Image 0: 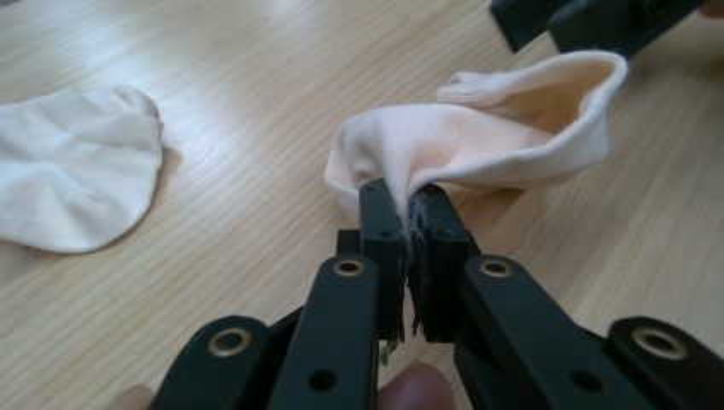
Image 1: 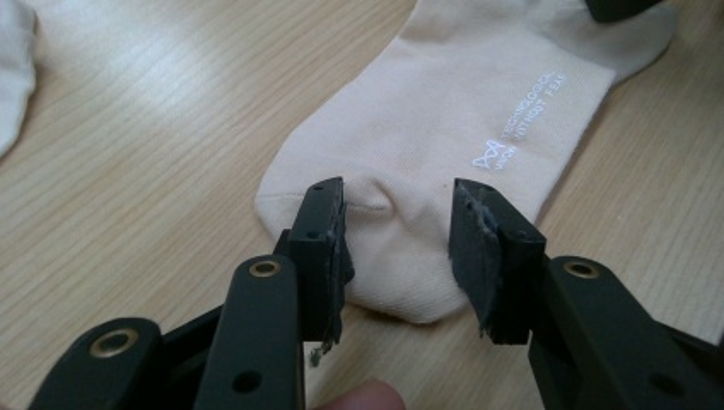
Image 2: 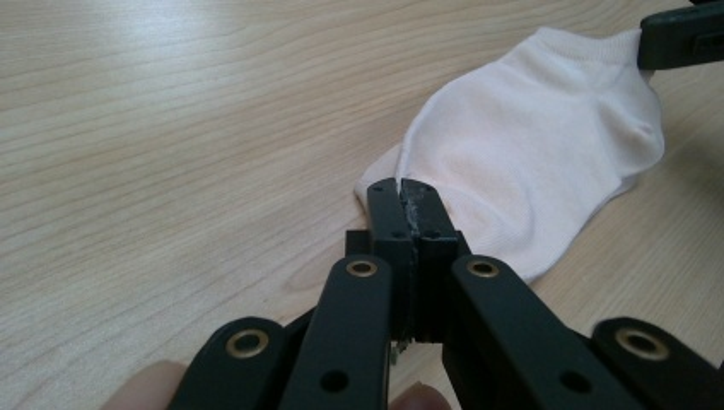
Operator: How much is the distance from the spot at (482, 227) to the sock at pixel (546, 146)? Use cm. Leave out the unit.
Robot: 7.4
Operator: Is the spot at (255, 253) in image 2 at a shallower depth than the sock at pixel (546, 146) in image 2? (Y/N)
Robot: Y.
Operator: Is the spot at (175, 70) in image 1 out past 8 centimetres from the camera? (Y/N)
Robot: Y.
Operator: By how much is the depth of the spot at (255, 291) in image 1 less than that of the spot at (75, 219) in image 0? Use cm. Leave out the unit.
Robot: 9.1
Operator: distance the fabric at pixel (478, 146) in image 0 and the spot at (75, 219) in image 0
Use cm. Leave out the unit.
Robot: 16.3
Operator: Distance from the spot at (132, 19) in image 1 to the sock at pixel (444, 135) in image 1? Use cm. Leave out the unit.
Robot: 16.0
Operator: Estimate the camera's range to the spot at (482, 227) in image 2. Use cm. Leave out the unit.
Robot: 14.4
